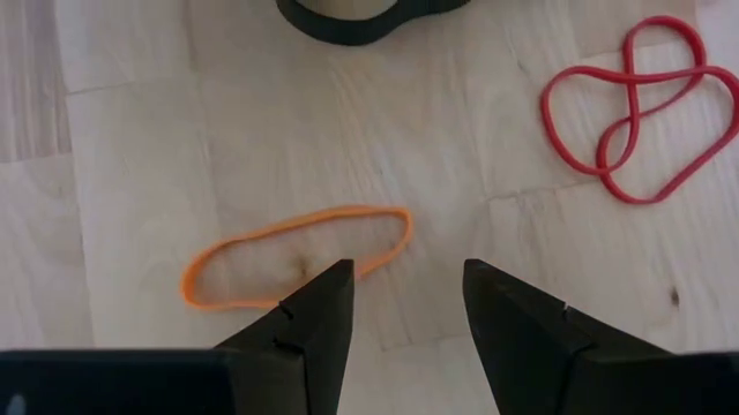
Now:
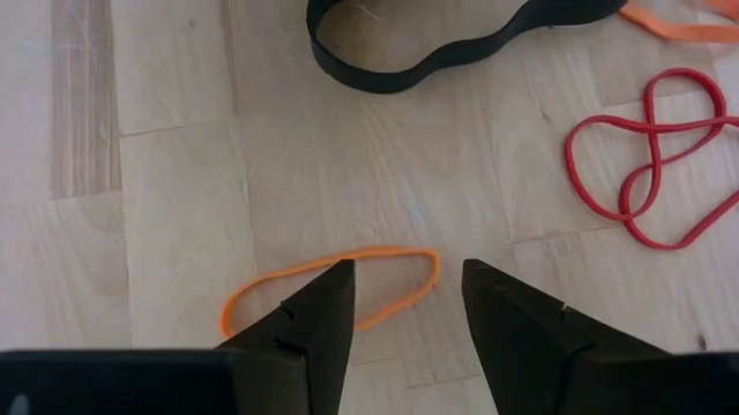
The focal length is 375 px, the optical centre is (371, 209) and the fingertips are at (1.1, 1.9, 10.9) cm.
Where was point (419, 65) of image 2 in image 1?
[389, 11]
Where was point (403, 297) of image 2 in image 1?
[376, 258]
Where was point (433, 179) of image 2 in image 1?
[405, 135]
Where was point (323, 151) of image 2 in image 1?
[289, 109]
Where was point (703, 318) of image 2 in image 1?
[677, 271]
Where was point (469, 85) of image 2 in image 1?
[443, 36]
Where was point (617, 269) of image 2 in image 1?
[593, 225]
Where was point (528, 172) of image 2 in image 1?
[504, 127]
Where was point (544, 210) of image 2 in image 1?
[520, 166]
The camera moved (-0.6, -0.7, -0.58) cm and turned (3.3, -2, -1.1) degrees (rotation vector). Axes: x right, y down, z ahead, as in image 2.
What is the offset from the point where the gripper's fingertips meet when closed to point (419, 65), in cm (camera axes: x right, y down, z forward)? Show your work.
In image 1: (389, 11)
Lens distortion: small
Without the rotation = (389, 11) rotated by (-3.3, 2, 1.1) degrees = (405, 38)
Parallax in y = 38 - 65 = -27 px
Pixels from centre = 38 - 209 = -171 px
Depth = (focal length · move down - pixels from centre · move ahead) / parallax = (375 · (-0.7) - (-171) · (-0.58)) / (-27) = (-262.5 - 99.18) / (-27) = -361.68 / (-27) = 13.4 cm
Right of the camera = (x - centre x) · depth / focal length = (419 - 371) · 13.4 / 375 = 1.7 cm
Down from the camera = (y - centre y) · depth / focal length = (65 - 209) · 13.4 / 375 = -5.1 cm
Offset = (right, down, depth) - fingertips = (1.7, -5.1, 13.4) - (1.1, 1.9, 10.9) = (0.6, -7.0, 2.5) cm
Between the fingers? no
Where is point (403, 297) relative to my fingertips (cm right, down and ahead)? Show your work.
In image 1: (376, 258)
Lens distortion: small
Without the rotation = (376, 258) rotated by (-3.3, 2, 1.1) degrees = (388, 280)
Parallax in y = 280 - 297 = -17 px
Pixels from centre = 280 - 209 = 71 px
Depth = (focal length · move down - pixels from centre · move ahead) / parallax = (375 · (-0.7) - 71 · (-0.58)) / (-17) = (-262.5 - (-41.18)) / (-17) = -221.32 / (-17) = 13.0 cm
Right of the camera = (x - centre x) · depth / focal length = (403 - 371) · 13.0 / 375 = 1.1 cm
Down from the camera = (y - centre y) · depth / focal length = (297 - 209) · 13.0 / 375 = 3.1 cm
Offset = (right, down, depth) - fingertips = (1.1, 3.1, 13.0) - (1.1, 1.9, 10.9) = (0.0, 1.2, 2.1) cm
Between the fingers? no
